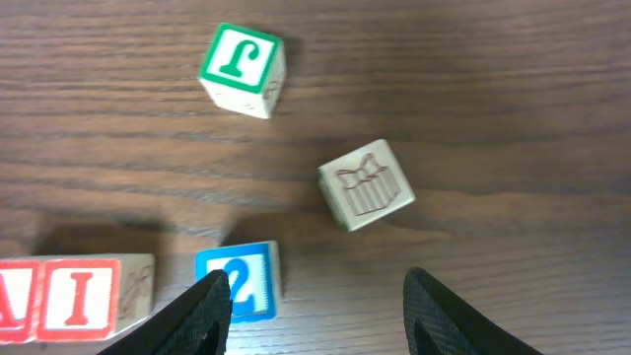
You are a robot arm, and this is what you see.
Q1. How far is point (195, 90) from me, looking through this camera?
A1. about 170 millimetres

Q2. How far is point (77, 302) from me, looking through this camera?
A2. about 121 millimetres

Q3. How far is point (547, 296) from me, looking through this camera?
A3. about 155 millimetres

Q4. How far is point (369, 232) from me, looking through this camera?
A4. about 159 millimetres

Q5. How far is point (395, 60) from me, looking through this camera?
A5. about 176 millimetres

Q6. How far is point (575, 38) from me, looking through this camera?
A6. about 182 millimetres

